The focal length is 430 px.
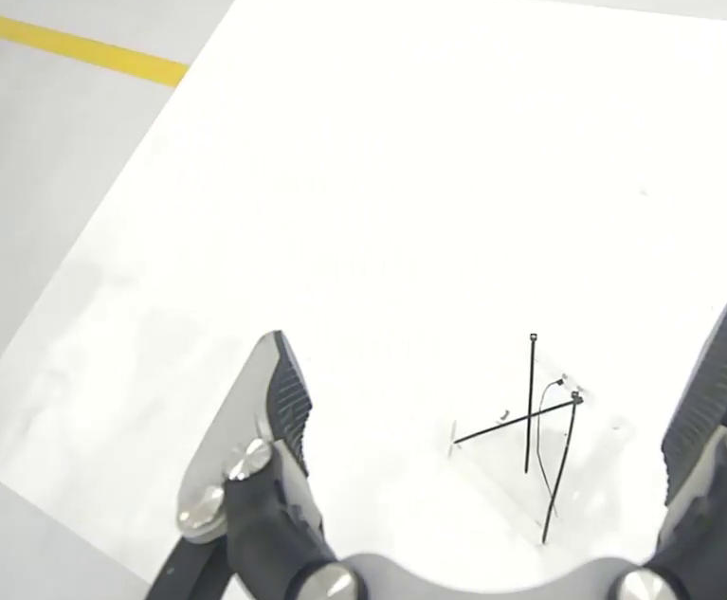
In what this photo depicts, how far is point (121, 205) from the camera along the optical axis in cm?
53.3

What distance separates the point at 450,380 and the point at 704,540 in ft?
0.86

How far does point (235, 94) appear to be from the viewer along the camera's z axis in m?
0.52

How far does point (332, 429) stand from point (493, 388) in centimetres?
13.0

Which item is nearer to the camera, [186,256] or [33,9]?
[186,256]

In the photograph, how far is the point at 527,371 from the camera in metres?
0.29

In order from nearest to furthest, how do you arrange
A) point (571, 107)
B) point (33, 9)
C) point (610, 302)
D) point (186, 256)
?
point (610, 302), point (571, 107), point (186, 256), point (33, 9)

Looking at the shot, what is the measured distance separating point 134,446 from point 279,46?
42.7cm

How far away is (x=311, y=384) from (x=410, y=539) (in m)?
0.14

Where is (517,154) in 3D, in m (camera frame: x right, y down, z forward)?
(0.135, -0.127, 0.347)

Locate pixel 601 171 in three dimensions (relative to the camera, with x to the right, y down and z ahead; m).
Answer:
(0.193, -0.107, 0.307)

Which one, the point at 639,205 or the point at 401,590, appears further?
the point at 639,205

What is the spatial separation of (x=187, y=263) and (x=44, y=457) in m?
0.20

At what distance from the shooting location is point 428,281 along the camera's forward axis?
1.138 feet

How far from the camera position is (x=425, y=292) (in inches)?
13.60

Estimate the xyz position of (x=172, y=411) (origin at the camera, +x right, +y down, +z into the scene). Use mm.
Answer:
(-148, 94, 417)

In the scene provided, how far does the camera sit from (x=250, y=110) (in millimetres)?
506

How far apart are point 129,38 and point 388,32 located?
45.1 centimetres

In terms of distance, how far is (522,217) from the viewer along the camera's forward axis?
327mm

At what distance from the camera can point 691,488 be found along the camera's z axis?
0.206ft

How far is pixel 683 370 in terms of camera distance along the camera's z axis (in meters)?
0.24

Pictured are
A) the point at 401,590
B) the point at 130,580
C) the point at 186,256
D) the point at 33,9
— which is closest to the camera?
the point at 401,590

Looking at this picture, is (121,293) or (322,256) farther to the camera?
(121,293)
